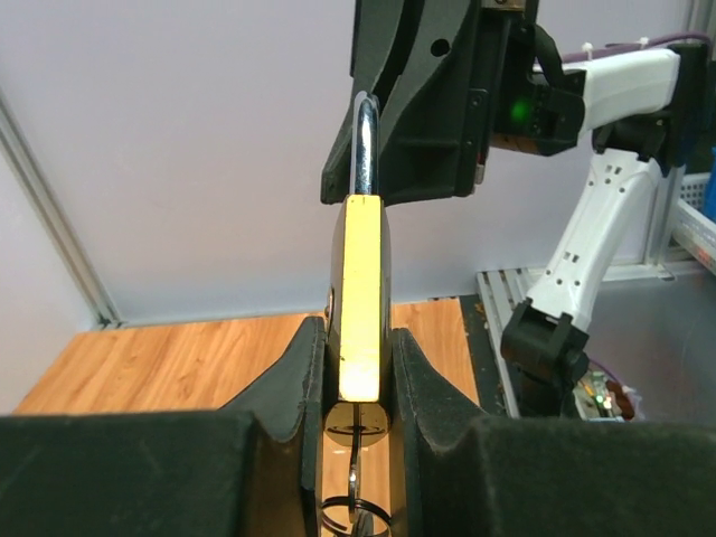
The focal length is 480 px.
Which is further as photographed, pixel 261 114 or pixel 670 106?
pixel 261 114

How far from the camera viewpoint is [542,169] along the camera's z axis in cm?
77.1

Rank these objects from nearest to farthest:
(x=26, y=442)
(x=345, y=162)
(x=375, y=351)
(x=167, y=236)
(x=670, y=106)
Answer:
(x=26, y=442), (x=375, y=351), (x=345, y=162), (x=670, y=106), (x=167, y=236)

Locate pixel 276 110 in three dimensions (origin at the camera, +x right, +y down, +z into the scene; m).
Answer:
(-0.124, -0.242, 0.743)

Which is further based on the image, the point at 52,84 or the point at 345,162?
the point at 52,84

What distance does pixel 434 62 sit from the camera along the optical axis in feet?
0.642

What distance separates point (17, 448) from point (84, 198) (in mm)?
925

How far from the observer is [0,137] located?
0.762 meters

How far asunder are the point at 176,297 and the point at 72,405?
0.881 ft

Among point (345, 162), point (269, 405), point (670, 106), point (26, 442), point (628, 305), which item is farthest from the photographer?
point (628, 305)

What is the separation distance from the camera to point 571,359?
498mm

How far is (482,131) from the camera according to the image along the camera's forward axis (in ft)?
0.754

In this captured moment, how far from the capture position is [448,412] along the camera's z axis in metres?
0.081

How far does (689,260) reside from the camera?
79.5 cm

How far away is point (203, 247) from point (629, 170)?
0.685 meters

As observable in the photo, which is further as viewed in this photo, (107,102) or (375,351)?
(107,102)

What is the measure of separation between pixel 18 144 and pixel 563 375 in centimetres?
86.7

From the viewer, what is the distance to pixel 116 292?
0.943m

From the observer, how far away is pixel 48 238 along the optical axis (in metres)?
0.857

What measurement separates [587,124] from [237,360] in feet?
1.953

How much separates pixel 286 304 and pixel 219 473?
0.914 metres

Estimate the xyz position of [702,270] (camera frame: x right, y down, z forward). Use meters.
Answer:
(0.561, 0.003, 0.769)

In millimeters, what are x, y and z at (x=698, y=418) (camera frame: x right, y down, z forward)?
(397, 175, 547)
